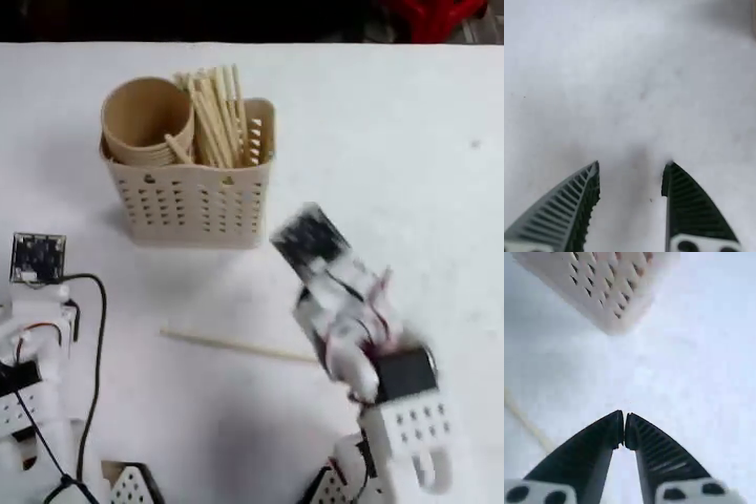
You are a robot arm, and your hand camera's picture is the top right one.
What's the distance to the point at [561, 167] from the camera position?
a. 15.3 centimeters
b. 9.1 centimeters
a
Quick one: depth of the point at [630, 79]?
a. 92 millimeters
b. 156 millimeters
b
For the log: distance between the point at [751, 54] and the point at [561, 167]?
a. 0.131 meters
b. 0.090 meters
a
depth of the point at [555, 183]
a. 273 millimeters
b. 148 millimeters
b
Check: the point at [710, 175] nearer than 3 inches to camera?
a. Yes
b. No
b
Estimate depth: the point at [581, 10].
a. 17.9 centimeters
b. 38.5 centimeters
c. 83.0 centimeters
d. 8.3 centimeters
a
